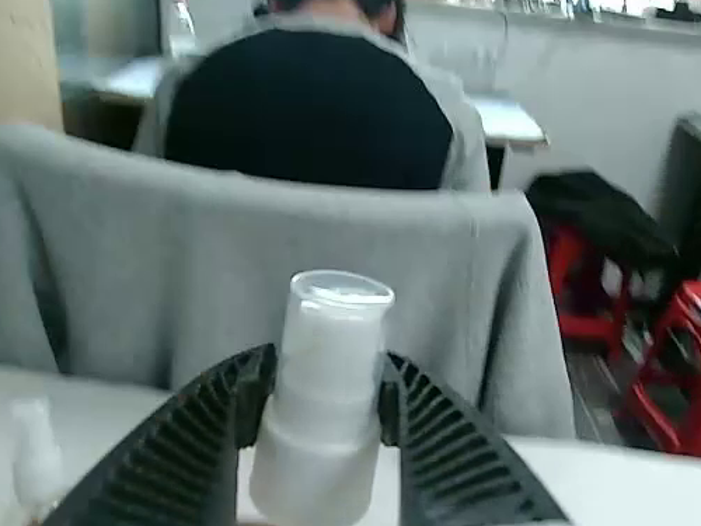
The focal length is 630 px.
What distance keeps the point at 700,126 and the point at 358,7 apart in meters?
1.579

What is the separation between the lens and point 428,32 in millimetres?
2025

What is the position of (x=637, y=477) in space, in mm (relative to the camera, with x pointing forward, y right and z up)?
(519, 233, -175)

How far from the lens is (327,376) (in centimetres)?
11.8

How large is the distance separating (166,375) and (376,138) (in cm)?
37.3

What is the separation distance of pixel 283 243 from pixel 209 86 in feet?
1.190

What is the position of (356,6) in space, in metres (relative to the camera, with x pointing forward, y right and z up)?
(0.840, 0.008, 0.341)

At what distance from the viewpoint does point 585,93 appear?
2.064 metres

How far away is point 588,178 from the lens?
209.9cm

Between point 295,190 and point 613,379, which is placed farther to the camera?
point 613,379

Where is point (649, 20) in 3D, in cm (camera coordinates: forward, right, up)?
(196.9, 92.9, 75.3)

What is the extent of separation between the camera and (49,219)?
0.528 metres

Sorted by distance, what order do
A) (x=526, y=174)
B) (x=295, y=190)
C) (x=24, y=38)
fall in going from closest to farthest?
(x=295, y=190), (x=24, y=38), (x=526, y=174)

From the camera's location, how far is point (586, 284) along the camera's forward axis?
202.4 cm

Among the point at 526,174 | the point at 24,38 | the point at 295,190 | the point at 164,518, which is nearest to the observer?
the point at 164,518

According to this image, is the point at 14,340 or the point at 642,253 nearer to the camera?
the point at 14,340

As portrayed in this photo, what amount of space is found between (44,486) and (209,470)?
256 mm

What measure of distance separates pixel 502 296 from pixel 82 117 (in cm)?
128.3

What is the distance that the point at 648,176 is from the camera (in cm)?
216.4

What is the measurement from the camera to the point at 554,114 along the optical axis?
2.099 metres

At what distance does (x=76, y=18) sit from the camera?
4.809 feet

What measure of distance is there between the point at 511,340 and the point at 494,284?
57 millimetres

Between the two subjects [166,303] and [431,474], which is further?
[166,303]
